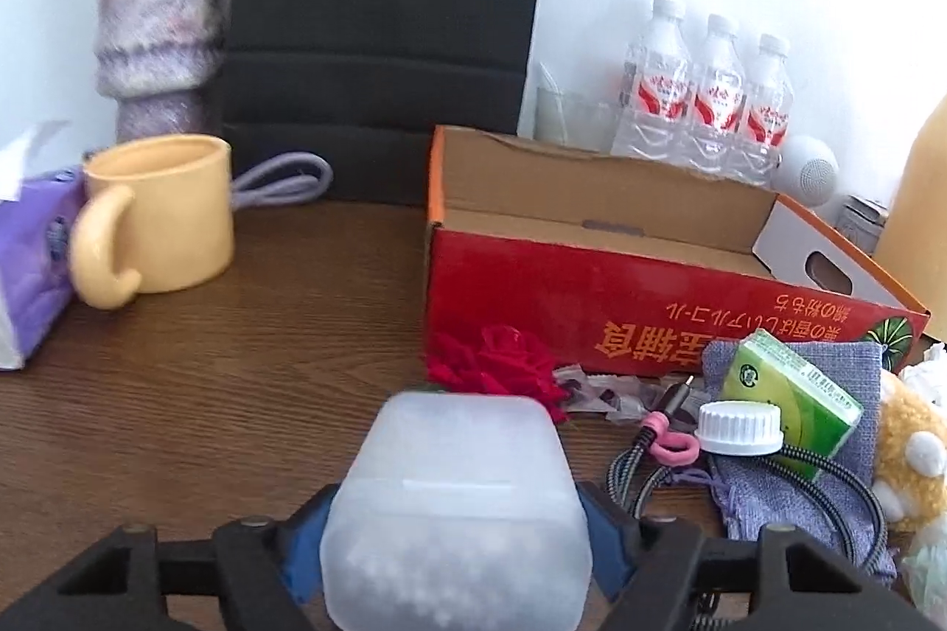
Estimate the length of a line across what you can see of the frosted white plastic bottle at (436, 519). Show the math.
True span ≈ 5.5 cm
Endpoints: (327, 519), (588, 519)
Span in the image = 588 − 327 = 261 px
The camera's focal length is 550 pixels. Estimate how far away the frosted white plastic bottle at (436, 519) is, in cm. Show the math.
Distance from the camera = focal length × true span ÷ span in the image = 550 × 5.5 ÷ 261 = 11.6 cm
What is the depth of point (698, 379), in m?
0.278
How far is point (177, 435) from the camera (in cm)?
21.0
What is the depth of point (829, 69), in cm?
47.1
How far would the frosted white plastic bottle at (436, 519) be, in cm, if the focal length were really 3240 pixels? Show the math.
Distance from the camera = focal length × true span ÷ span in the image = 3240 × 5.5 ÷ 261 = 68.3 cm
